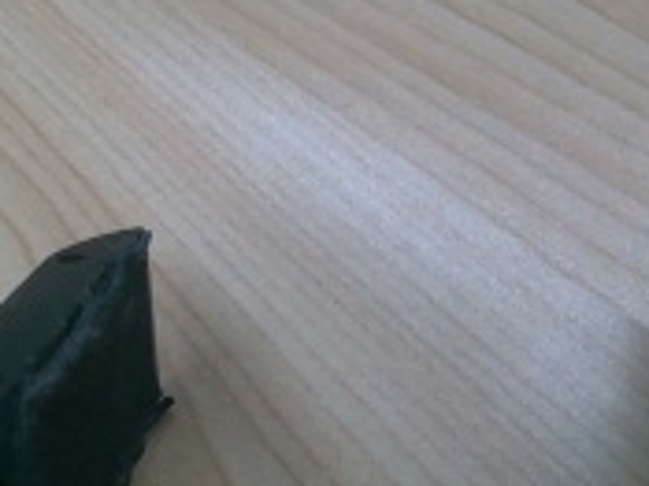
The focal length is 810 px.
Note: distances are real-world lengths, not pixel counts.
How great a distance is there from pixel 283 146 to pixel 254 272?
0.022m

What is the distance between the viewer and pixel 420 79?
130mm

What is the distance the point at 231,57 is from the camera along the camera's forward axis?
0.134 meters

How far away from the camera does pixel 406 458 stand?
10.1 cm

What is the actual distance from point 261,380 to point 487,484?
32 mm

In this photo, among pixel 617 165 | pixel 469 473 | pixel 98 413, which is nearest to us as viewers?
pixel 98 413

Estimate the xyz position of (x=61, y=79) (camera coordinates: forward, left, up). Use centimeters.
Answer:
(13.2, 4.3, 2.7)

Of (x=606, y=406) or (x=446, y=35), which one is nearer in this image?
(x=606, y=406)

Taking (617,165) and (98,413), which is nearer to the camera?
(98,413)

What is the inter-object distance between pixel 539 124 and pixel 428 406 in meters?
0.049

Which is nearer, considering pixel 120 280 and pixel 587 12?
pixel 120 280

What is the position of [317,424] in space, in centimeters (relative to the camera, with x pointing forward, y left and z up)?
(10.4, 0.1, -2.3)

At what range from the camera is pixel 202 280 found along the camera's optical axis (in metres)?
0.114

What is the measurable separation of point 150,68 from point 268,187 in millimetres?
31

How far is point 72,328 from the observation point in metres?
0.072

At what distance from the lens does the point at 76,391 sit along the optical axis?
0.069m

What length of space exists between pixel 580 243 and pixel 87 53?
85mm

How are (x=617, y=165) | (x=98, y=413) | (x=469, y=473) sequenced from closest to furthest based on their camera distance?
(x=98, y=413), (x=469, y=473), (x=617, y=165)

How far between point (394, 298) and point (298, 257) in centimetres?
1.5

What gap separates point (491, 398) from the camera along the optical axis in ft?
0.342

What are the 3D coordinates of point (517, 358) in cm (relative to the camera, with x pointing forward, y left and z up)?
(10.7, -2.6, -1.5)

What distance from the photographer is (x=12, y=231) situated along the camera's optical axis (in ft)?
0.391

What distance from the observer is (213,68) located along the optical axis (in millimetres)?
133
